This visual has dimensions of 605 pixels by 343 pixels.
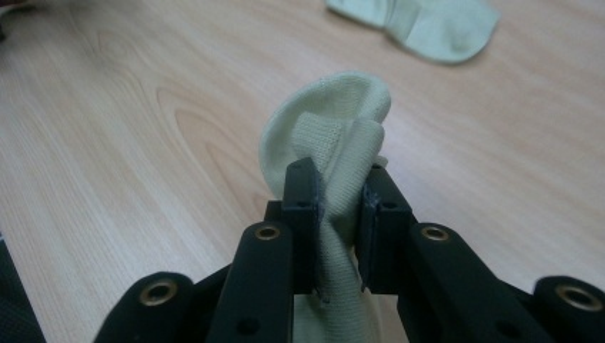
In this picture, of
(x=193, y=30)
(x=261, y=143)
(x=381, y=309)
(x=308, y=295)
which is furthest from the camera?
(x=193, y=30)

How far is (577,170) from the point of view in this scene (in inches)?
7.11

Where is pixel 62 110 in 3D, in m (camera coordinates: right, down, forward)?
(-0.181, -0.046, 0.232)

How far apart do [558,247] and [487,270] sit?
145 mm

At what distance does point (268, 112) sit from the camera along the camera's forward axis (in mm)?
219

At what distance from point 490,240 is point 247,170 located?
14.5 centimetres

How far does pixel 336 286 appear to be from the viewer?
81mm

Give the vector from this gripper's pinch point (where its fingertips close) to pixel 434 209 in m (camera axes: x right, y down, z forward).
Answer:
(0.067, 0.015, 0.064)

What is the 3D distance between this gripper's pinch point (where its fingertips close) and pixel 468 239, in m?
0.103

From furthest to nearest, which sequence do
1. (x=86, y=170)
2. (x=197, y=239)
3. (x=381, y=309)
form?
(x=86, y=170) → (x=197, y=239) → (x=381, y=309)

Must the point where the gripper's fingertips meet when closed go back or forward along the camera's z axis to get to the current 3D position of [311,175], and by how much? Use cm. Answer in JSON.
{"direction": "back", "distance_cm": 2.1}

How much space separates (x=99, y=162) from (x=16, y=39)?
0.573 ft

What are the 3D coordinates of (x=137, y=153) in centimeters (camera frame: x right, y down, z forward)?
(-11.1, -1.2, 21.0)

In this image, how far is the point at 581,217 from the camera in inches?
6.61

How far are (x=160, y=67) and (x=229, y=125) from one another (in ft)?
0.284

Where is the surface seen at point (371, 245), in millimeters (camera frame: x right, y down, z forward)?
(17, 19, 78)

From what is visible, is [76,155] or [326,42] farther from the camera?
[326,42]

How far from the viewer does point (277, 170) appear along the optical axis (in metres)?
0.104

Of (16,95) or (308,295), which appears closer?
(308,295)

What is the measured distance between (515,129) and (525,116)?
0.044 ft

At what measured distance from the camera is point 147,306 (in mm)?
55

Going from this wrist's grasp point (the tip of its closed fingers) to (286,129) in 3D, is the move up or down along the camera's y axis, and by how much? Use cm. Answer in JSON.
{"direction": "up", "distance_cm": 2.1}

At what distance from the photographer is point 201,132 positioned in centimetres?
21.4

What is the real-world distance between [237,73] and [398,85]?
121 millimetres

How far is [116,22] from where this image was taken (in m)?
0.279

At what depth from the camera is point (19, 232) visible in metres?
0.187

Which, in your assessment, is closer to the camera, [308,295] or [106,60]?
[308,295]
